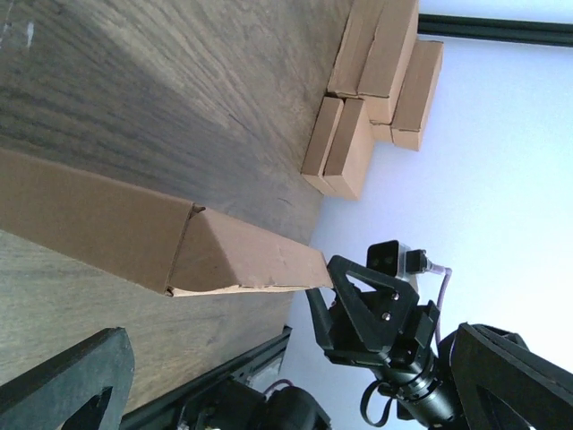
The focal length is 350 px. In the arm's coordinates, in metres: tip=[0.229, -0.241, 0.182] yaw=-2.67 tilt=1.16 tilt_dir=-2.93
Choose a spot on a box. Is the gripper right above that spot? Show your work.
Box: at (158, 241)
Spot straight below the gripper: (149, 289)
Offset right in the image ≈ 0.010 m
Offset up in the image ≈ 0.012 m
Image right, in the arm's axes = (cos(yaw), sin(yaw)) = (cos(-2.67), sin(-2.67)) = (-0.891, -0.454)
Image up, in the arm's axes = (-sin(yaw), cos(yaw)) = (0.454, -0.891)
Move = offset right × image right + offset up × image up = 0.010 × (-0.891, -0.454) + 0.012 × (0.454, -0.891) = (-0.003, -0.015) m
Goal = tip + move = (0.229, -0.241) + (-0.003, -0.015) = (0.226, -0.256) m
Length of the move = √((-0.003)² + (-0.015)²) = 0.015 m
Lined up (within 0.02 m)? 0.015 < 0.02, so yes
